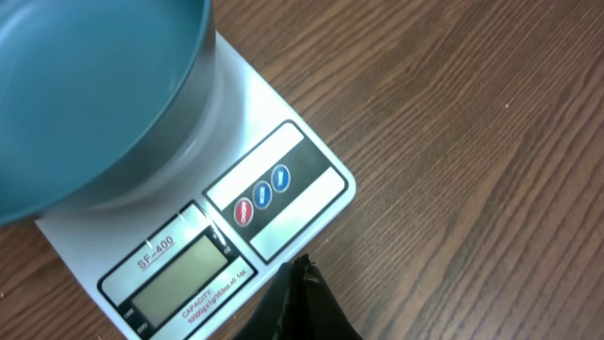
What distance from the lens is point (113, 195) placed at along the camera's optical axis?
13.6 centimetres

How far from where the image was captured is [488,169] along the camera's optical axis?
204 millimetres

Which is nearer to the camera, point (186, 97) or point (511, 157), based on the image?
point (186, 97)

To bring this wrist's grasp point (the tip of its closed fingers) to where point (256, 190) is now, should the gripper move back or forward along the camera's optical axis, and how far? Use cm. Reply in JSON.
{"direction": "forward", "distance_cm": 8.3}

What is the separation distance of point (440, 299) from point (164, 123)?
180 millimetres

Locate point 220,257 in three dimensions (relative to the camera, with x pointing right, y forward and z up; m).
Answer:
(-0.046, 0.171, -0.049)

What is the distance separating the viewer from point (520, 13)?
23.2 cm

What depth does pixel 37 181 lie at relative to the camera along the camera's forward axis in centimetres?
15.3

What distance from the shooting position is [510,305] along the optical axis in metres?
0.18

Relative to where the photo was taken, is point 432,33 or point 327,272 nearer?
point 327,272

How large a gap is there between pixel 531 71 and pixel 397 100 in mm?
104

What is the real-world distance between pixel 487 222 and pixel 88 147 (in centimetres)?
24.2

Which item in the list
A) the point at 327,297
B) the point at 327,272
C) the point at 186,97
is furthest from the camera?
the point at 327,272

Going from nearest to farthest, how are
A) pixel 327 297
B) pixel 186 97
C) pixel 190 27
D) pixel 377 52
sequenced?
pixel 327 297
pixel 186 97
pixel 190 27
pixel 377 52

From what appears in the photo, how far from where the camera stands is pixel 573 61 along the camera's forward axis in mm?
224

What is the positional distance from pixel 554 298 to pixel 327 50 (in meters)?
0.22

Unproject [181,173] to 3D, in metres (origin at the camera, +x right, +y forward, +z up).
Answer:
(-0.070, 0.175, -0.002)

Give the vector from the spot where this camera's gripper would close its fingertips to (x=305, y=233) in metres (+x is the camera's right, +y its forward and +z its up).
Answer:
(0.002, 0.083, -0.003)

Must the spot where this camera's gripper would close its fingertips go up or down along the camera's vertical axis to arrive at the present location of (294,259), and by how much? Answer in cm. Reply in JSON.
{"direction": "down", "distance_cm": 1.9}

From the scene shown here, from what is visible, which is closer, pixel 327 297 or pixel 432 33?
pixel 327 297

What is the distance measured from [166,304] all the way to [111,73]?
0.13 meters

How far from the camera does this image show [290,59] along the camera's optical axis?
0.718 feet

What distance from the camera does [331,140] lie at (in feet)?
0.68

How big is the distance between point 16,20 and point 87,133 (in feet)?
0.25

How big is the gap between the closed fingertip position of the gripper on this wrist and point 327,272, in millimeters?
97

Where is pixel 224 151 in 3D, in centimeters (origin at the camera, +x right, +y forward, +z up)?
(-4.6, 18.0, 1.1)

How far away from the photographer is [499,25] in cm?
23.0
